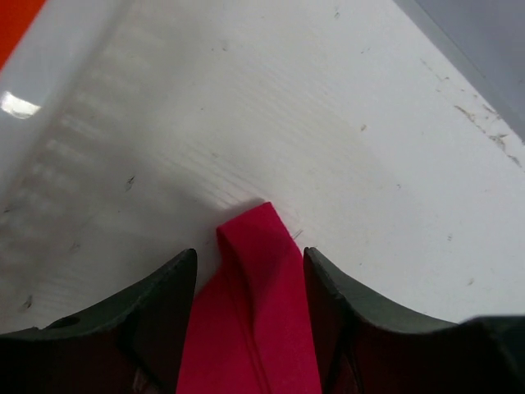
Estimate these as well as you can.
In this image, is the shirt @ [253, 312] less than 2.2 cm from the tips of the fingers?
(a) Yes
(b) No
b
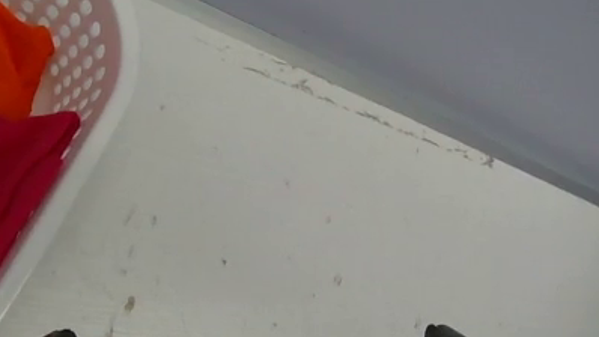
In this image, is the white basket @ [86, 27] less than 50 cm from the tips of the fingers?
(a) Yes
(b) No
a
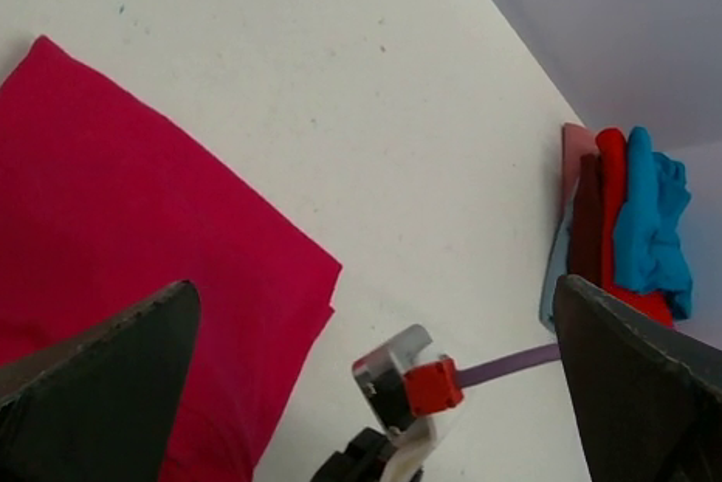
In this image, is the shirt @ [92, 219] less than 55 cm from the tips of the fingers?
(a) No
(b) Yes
b
